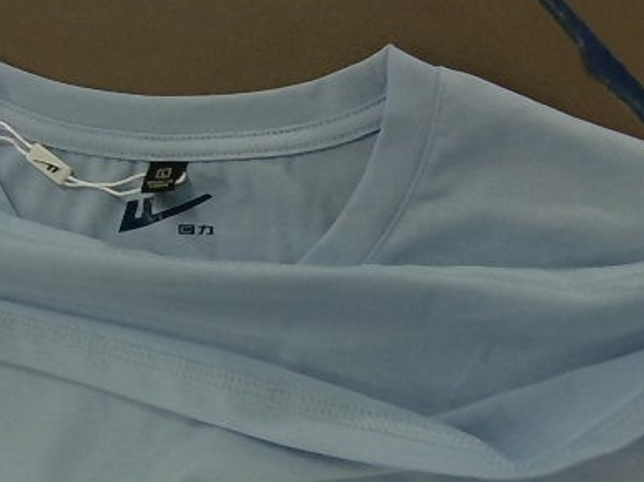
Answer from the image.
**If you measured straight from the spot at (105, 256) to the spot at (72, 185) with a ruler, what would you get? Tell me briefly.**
Just about 31 mm.

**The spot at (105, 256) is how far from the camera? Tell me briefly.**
It's roughly 295 mm from the lens.

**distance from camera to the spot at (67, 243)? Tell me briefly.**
Depth: 297 mm.

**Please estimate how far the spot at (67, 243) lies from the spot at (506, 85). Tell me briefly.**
Straight line: 174 mm.

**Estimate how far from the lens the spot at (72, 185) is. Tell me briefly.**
That's 296 mm.

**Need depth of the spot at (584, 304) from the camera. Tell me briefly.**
About 267 mm.

